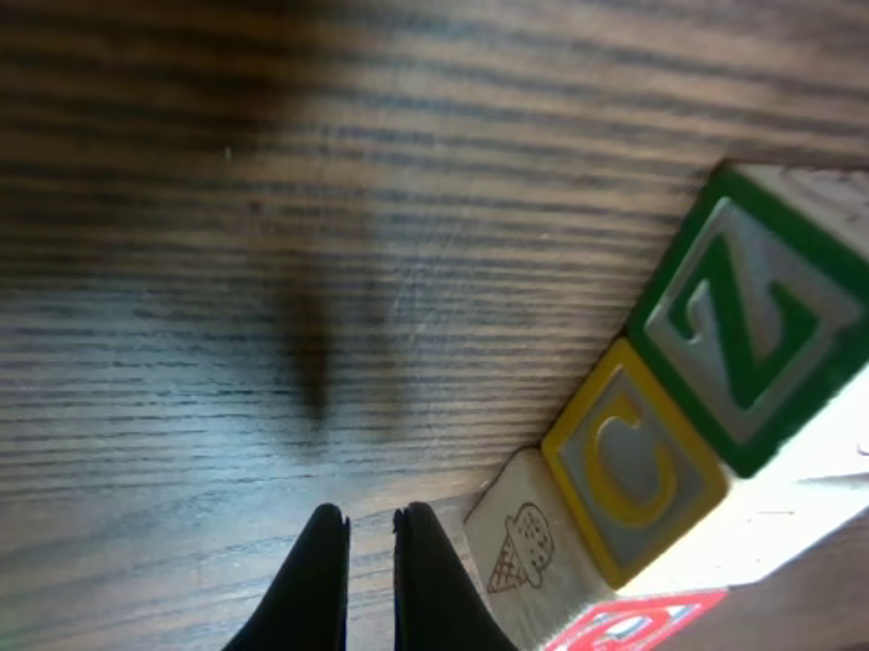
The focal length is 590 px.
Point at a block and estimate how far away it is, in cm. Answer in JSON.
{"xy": [786, 322], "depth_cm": 6.7}
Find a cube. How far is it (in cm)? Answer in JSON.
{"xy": [556, 608], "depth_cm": 9.8}
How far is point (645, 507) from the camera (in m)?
0.087
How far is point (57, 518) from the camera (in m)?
0.098
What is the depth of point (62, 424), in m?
0.084
